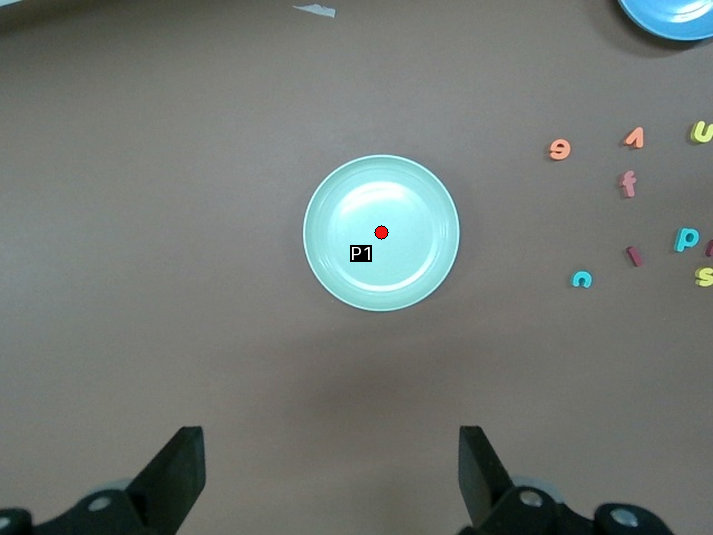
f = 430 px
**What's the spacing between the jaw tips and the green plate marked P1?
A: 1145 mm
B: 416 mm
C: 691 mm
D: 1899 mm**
B

